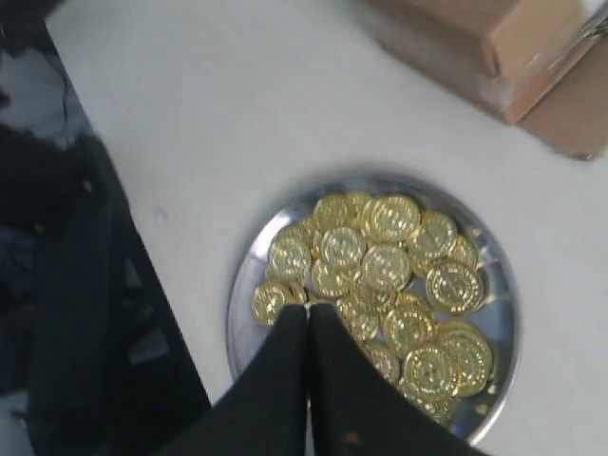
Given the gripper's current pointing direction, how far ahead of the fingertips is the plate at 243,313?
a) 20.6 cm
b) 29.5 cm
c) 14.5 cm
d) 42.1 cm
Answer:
a)
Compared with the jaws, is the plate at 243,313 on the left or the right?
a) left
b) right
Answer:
a)
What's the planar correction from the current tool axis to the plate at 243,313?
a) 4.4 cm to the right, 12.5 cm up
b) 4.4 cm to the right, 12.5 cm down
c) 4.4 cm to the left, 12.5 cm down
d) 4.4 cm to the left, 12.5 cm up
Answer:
c)
